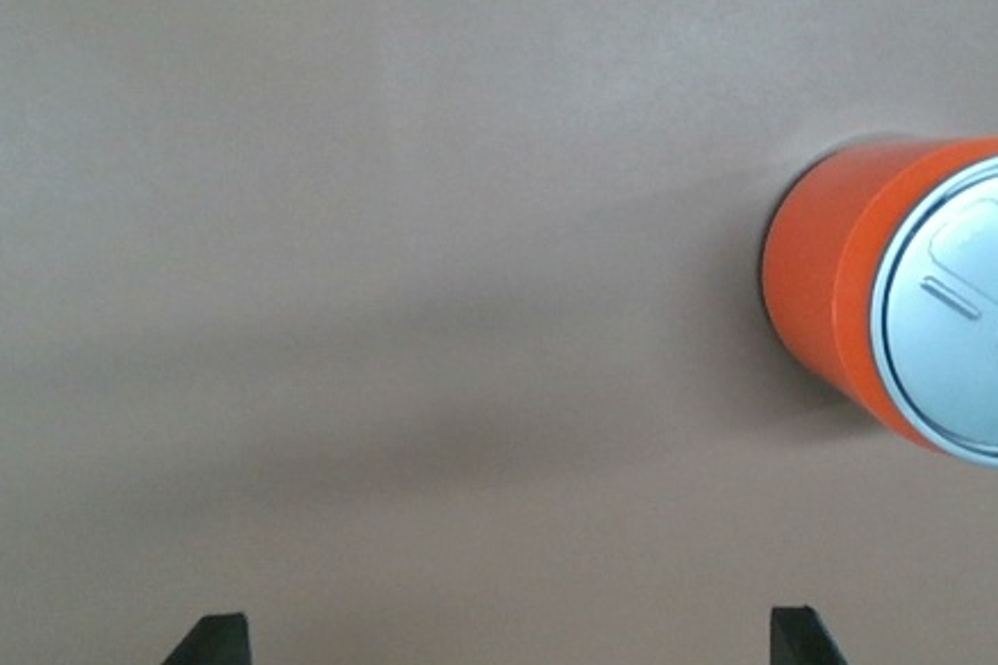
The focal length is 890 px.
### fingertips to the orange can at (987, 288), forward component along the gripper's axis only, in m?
0.282

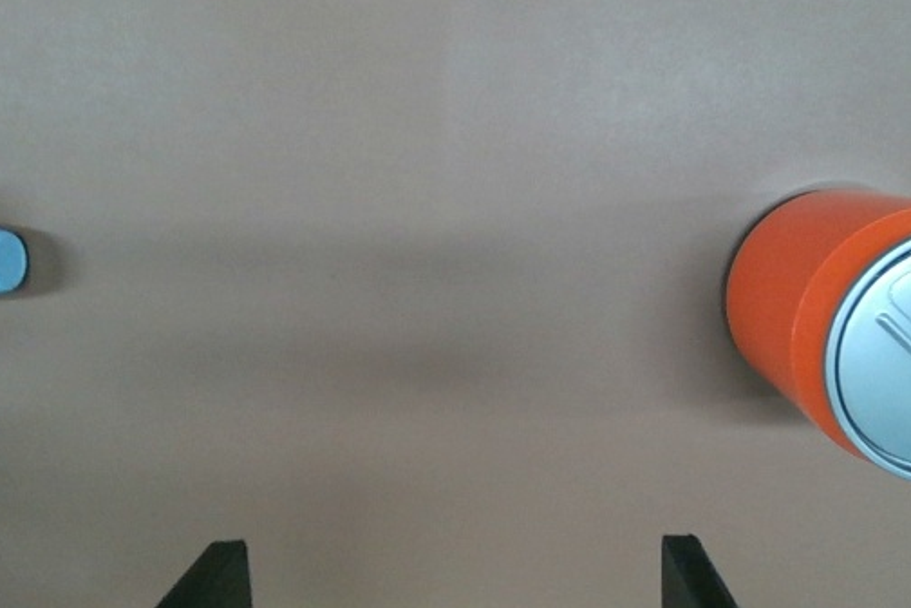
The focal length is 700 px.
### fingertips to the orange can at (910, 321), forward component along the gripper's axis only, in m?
0.252

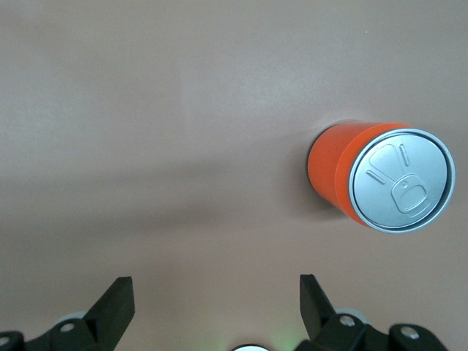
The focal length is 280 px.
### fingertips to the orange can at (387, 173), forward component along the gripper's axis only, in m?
0.264

